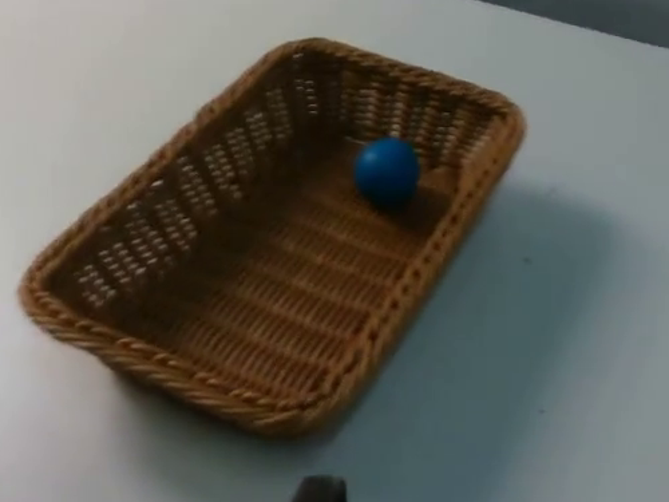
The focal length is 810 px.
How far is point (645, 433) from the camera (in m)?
0.46
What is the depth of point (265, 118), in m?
0.58
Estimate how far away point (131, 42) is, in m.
0.71
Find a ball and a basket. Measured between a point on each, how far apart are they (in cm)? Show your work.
Ball: at (387, 172), depth ≈ 54.1 cm
Basket: at (167, 378), depth ≈ 40.0 cm
Offset across the image ≈ 16.7 cm
Depth offset = 54.1 − 40.0 = 14.1 cm
Straight-line distance = √(offset across the image² + depth offset²) = √(16.7² + 14.1²) = 21.9 cm
